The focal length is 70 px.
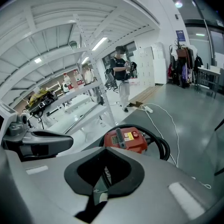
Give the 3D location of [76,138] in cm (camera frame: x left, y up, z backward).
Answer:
(74.8, -56.3, -122.4)

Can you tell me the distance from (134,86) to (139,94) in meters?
1.55

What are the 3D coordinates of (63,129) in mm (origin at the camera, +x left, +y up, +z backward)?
(691, -240, -784)

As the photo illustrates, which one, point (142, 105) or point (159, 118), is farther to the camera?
point (142, 105)

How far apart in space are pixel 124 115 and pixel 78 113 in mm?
1195

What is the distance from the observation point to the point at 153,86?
273.1cm

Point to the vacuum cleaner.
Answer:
(126, 139)

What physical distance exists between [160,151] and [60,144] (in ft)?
2.09

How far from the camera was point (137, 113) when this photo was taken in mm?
1243

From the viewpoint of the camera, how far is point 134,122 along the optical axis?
107.8 cm

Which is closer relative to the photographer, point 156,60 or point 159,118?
point 159,118

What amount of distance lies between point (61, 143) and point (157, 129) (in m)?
1.07

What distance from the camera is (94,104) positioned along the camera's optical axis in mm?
1163

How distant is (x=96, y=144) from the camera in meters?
0.89

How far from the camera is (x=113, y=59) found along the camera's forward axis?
1.27 m

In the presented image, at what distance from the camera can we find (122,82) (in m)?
1.53

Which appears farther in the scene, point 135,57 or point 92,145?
point 135,57

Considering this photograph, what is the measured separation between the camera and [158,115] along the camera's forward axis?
1.05 m
